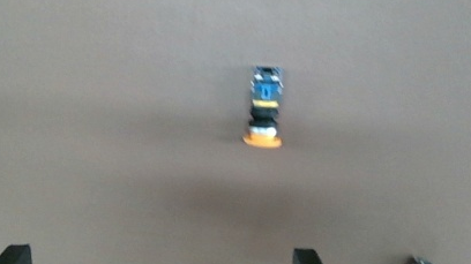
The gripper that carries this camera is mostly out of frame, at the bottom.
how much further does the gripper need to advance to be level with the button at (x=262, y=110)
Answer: Estimated 28 cm.
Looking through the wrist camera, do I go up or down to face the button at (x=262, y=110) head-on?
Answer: Camera frame says up.
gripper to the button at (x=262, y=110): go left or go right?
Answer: I'd say right.
